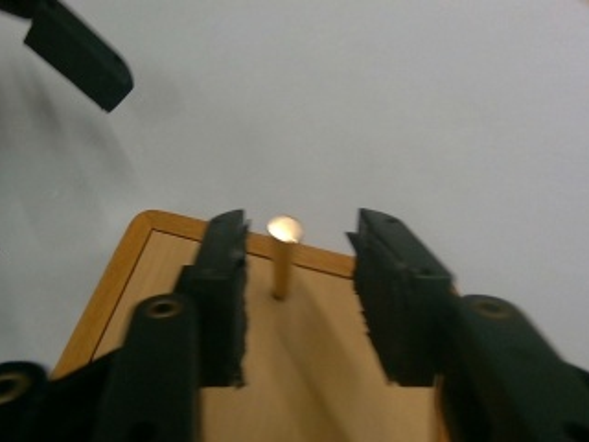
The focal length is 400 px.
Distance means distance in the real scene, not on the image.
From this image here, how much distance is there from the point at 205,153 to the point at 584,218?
181 millimetres

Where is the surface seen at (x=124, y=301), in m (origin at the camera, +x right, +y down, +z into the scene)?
(-0.054, 0.025, 0.123)

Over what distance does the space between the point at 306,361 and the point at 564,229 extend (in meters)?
0.143

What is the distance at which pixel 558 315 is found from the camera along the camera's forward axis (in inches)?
6.56

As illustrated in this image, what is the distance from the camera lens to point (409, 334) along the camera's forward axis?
0.075m

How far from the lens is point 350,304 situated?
136 mm

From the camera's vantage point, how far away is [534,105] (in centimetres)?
23.7

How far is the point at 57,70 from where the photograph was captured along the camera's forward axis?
0.150 metres

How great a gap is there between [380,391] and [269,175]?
104 millimetres

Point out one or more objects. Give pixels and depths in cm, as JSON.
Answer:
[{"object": "thin brass-coloured peg", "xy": [280, 256], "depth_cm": 9.9}, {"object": "wooden board", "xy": [155, 267], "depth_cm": 13.4}]

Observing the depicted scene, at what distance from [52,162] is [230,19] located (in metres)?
0.142

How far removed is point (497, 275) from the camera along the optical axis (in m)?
0.173

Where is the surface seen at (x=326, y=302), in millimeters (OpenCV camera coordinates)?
(11, 28, 136)

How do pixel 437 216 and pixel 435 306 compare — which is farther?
pixel 437 216

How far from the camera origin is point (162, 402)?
0.155ft

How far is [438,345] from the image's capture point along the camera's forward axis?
74mm

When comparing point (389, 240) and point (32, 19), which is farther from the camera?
point (32, 19)

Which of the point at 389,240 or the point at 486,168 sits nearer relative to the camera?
the point at 389,240
